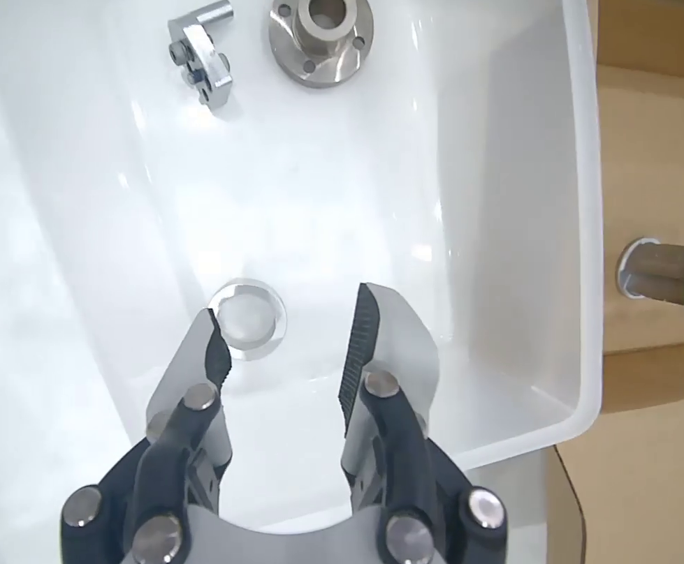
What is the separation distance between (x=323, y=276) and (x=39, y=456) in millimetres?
219

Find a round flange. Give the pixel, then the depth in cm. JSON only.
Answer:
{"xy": [322, 28], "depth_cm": 16.7}

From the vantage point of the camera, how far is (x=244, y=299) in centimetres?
20.4

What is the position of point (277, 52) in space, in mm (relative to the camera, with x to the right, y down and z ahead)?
(-34, -121, 176)

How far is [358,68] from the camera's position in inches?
7.49

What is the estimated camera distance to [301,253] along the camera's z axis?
207 mm

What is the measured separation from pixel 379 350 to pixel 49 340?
0.685ft

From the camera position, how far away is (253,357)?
21.3 centimetres

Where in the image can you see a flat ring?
(248,322)

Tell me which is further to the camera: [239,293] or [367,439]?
[239,293]

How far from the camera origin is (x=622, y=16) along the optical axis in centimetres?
16.8

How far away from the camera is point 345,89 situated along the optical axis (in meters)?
0.196

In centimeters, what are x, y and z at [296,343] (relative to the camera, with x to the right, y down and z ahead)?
(-3.0, 4.2, 21.7)

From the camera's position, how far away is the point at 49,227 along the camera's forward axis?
0.174 meters

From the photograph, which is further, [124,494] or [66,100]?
[66,100]

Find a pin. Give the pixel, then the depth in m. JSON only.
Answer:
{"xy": [202, 57], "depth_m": 0.159}

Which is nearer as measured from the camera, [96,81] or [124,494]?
[124,494]

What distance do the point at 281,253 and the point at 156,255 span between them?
7.4cm

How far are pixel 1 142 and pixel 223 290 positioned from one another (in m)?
0.150

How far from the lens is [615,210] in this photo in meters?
0.248
